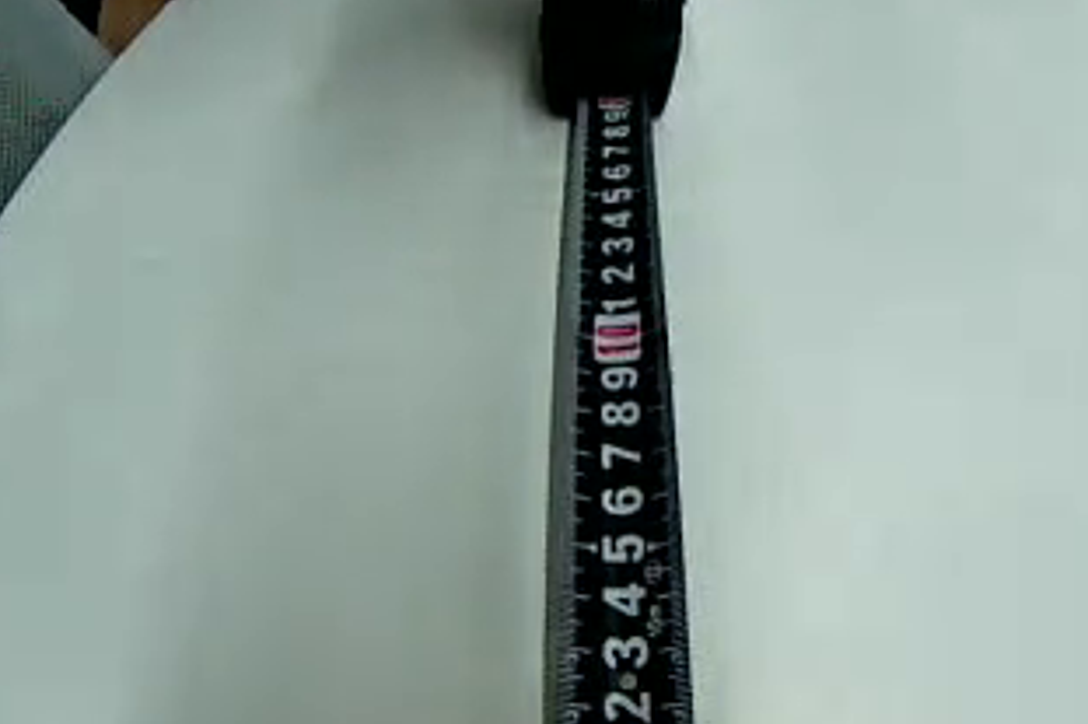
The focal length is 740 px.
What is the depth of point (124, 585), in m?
0.145
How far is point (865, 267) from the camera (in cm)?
19.8
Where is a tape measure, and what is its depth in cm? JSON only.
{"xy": [620, 711], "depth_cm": 11.7}
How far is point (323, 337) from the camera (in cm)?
18.4
